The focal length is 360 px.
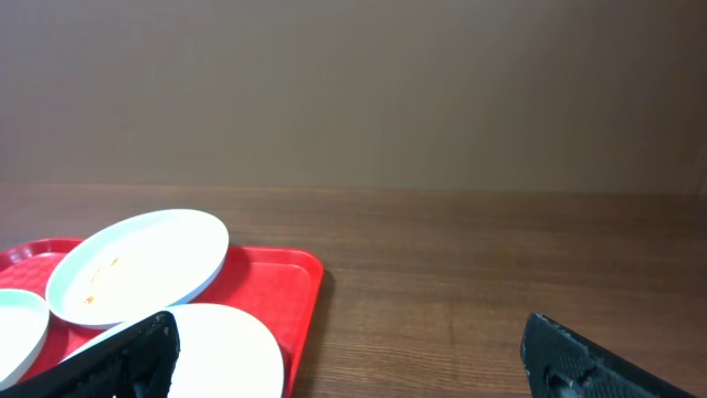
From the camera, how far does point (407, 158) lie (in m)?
0.594

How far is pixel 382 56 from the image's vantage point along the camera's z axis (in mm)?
527

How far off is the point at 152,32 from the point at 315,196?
1.164ft

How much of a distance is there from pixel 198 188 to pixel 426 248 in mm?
427

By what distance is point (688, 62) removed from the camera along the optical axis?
0.489 metres

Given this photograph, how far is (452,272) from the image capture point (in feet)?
1.344

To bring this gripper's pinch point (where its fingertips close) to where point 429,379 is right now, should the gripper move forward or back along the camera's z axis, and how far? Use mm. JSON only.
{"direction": "forward", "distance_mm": 191}

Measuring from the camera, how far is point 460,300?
368mm

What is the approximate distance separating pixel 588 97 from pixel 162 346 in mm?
616

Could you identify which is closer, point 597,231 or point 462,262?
point 462,262

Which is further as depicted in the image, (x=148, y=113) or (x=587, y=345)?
(x=148, y=113)

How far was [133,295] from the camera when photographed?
0.374 meters

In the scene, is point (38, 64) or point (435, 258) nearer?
point (435, 258)

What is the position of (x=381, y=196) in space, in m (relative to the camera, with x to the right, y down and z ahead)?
(0.052, -0.002, 0.600)

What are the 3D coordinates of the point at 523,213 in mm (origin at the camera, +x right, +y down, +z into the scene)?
(257, 24, 532)

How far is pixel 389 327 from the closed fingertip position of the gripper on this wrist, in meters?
0.260

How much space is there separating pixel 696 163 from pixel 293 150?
634 mm

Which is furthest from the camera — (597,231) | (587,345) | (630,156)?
(630,156)

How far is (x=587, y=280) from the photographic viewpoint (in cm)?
39.0

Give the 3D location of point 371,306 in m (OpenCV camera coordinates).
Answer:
(0.022, 0.110, 0.362)

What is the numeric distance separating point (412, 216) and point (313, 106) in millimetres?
232

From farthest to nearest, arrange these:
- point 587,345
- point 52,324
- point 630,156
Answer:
point 630,156, point 52,324, point 587,345

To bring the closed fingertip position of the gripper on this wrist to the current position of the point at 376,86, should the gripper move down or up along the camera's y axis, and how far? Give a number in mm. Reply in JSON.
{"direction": "up", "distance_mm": 204}

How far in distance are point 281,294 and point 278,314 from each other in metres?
0.029

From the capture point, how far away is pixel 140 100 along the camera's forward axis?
0.595 meters

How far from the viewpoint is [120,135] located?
0.628 metres

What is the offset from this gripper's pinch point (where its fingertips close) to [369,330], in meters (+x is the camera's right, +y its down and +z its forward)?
(0.018, 0.089, 0.240)
